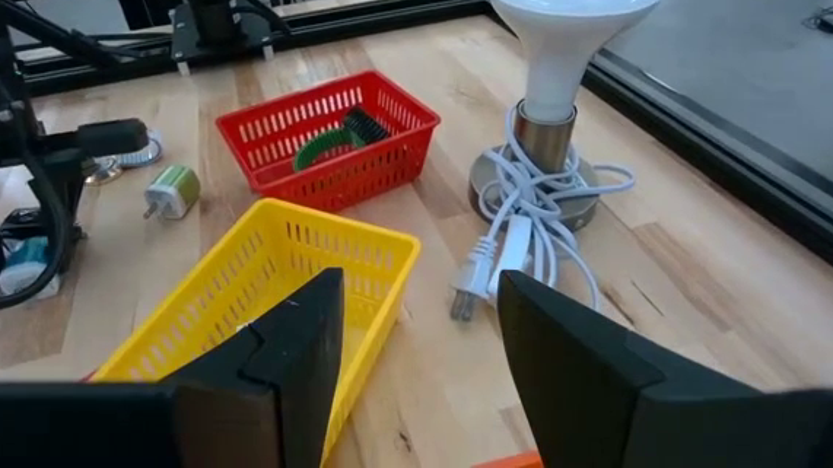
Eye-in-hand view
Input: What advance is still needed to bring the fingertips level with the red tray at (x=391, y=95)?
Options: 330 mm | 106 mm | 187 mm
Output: 330 mm
